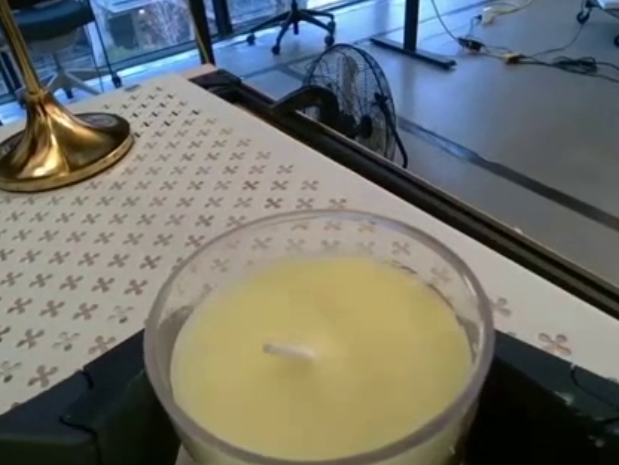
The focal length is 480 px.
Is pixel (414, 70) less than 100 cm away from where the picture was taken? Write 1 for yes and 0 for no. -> 0
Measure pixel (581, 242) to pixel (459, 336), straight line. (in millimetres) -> 1703
